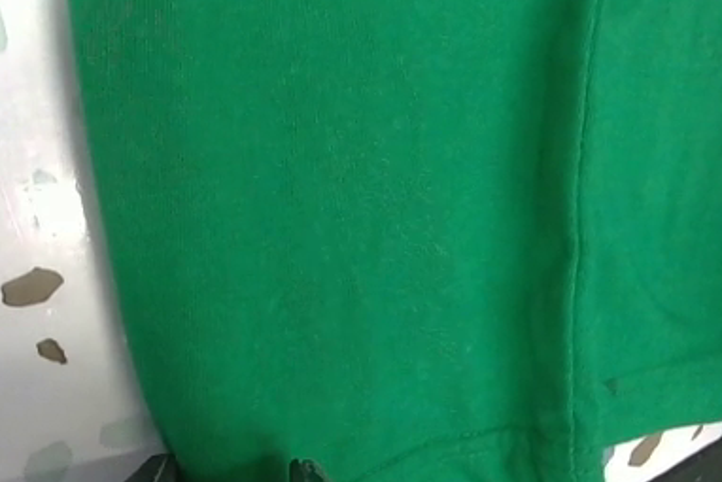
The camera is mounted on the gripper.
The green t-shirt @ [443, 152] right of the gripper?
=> yes
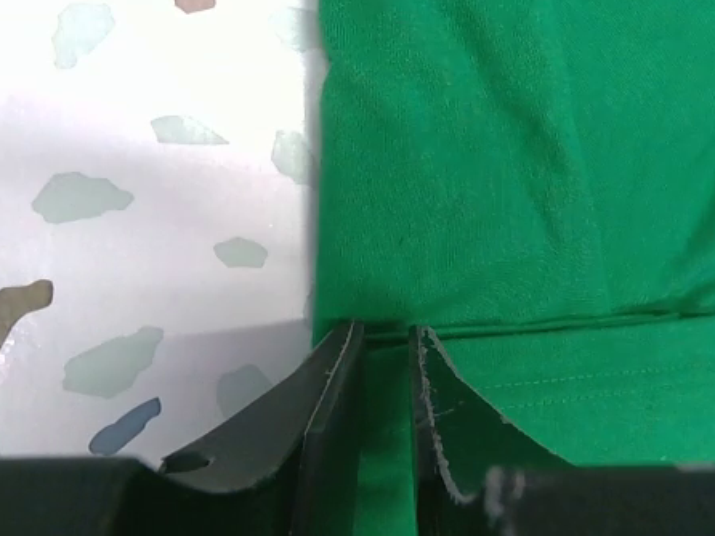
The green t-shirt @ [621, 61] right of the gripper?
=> yes
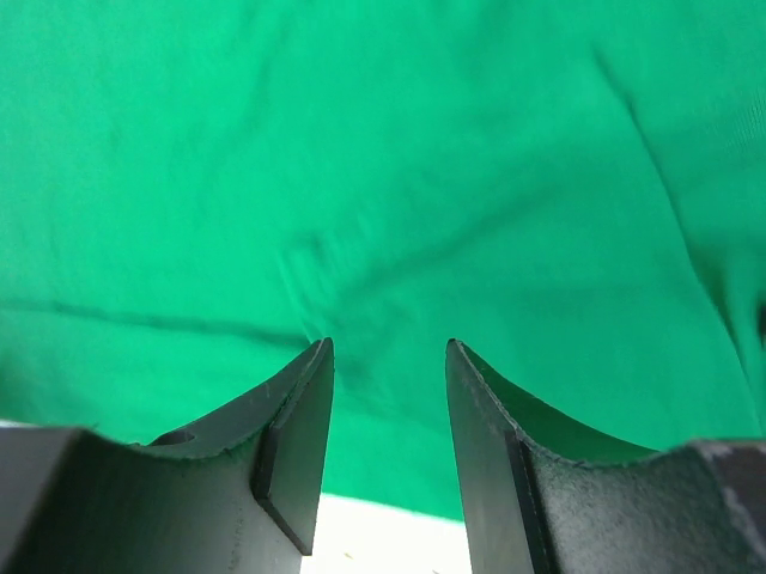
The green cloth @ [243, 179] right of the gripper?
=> no
